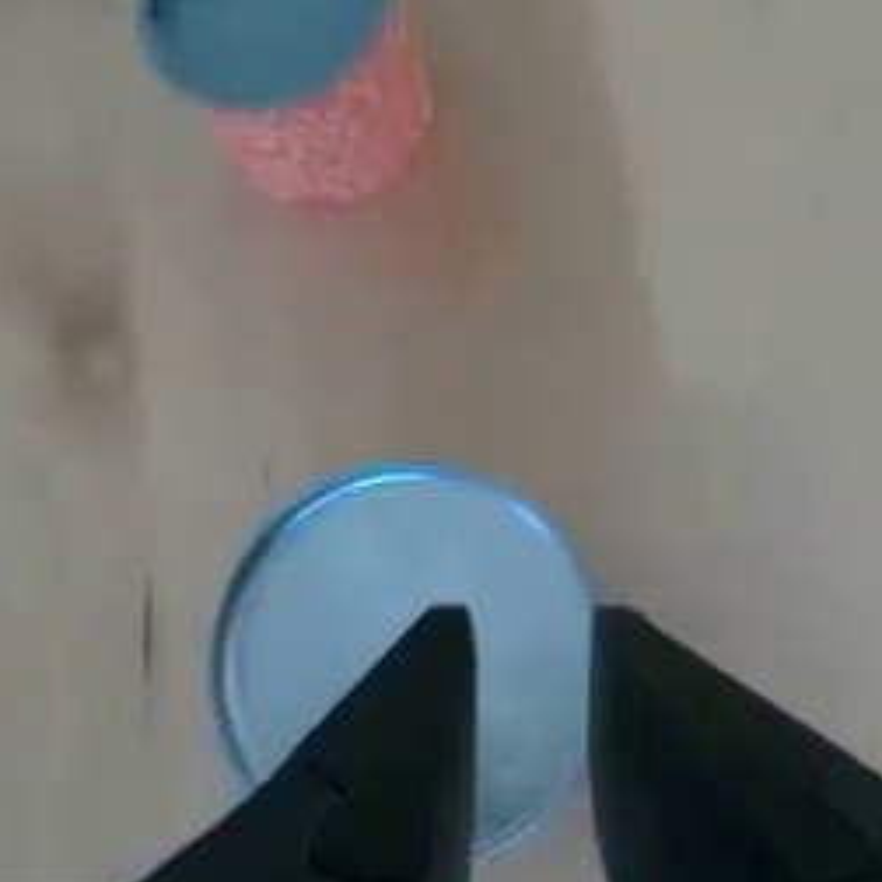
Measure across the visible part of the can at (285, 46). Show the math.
Physical size ≈ 5.6 cm
Opposite edges: (175, 82), (398, 10)
Size in pixels = sqrt((398 - 175)^2 + (82 - 10)^2) = 234 px
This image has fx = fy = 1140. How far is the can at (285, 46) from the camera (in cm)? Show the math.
Distance from the camera = focal length * physical size / size in pixels = 1140 * 5.6 / 234 = 27.3 cm
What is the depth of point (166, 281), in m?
0.323
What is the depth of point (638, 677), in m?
0.088
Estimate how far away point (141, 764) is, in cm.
29.5
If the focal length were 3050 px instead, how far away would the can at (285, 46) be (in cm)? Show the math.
Distance from the camera = focal length * physical size / size in pixels = 3050 * 5.6 / 234 = 73.0 cm
